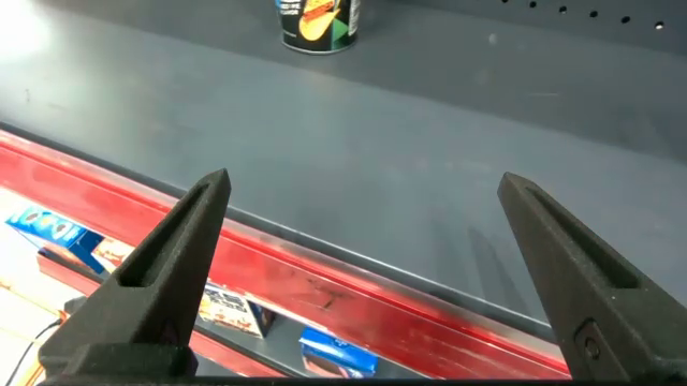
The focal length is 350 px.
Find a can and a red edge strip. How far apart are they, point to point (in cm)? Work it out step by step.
Can: at (318, 20), depth ≈ 25.5 cm
Red edge strip: at (394, 322), depth ≈ 16.3 cm
Gap across the image ≈ 19.0 cm
Depth gap = 25.5 - 16.3 = 9.2 cm
Distance = √(gap across the image² + depth gap²) = √(19.0² + 9.2²) = 21.1 cm
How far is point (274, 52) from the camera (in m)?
0.272
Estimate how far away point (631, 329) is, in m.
0.065
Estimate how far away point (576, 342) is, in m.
0.080
